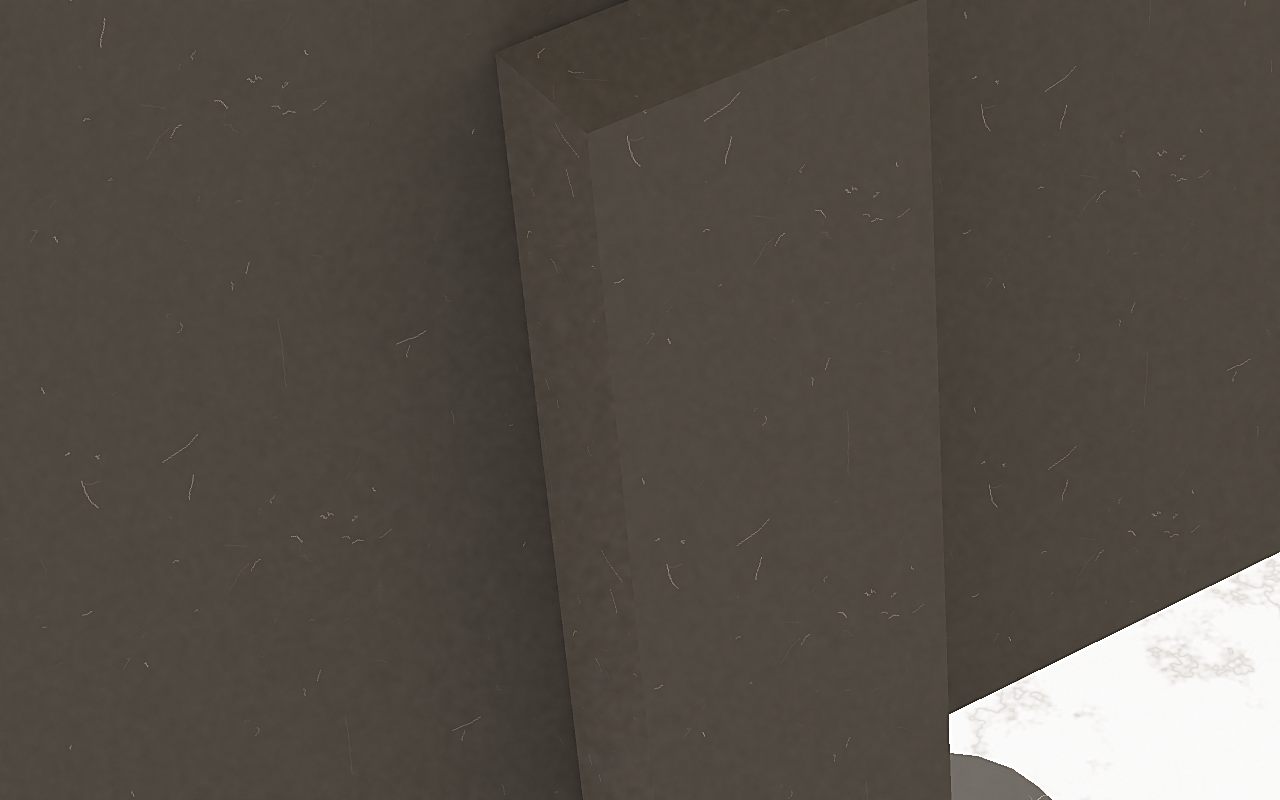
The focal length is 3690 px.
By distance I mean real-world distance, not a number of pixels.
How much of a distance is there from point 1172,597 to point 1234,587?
0.581 feet

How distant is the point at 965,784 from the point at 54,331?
1.070ft

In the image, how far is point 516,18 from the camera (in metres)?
0.510

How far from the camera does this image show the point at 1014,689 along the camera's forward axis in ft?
2.653

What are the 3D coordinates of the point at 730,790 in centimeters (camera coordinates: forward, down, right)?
(57.7, 6.1, 1.4)

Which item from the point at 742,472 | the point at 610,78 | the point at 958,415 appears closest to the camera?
the point at 610,78

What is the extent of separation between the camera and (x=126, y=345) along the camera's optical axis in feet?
1.651

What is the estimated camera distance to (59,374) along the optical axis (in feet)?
1.639

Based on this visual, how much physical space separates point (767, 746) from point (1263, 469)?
12.5 centimetres

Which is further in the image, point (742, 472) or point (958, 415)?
point (958, 415)

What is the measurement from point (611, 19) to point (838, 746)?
0.135 metres

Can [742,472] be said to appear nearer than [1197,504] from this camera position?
Yes

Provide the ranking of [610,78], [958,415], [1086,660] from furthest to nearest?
[1086,660]
[958,415]
[610,78]

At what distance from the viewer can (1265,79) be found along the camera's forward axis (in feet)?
1.966

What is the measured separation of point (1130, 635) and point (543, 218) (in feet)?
1.101

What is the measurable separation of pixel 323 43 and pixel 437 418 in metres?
0.069

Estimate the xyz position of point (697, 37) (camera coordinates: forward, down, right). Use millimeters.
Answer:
(508, -50, 8)

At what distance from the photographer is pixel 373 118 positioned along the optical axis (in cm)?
50.6

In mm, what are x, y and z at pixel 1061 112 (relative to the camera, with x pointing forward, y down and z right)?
(578, -45, 66)

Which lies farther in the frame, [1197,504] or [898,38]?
[1197,504]

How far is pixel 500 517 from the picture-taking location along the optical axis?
558 millimetres

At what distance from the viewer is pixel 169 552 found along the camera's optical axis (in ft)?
1.727

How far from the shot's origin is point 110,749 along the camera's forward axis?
1.771ft
